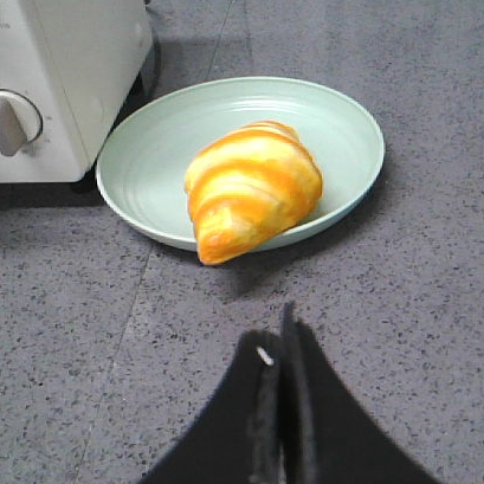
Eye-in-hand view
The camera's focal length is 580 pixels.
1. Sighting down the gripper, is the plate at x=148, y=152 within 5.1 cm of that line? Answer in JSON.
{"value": false}
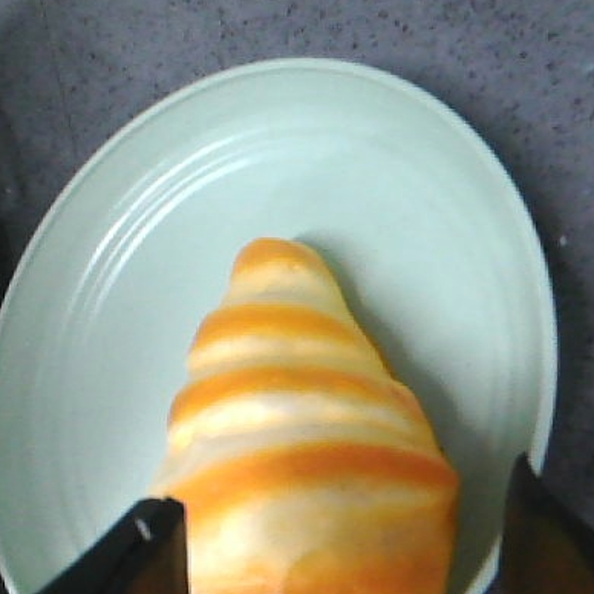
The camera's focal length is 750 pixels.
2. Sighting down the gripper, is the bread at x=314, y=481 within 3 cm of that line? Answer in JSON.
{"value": true}
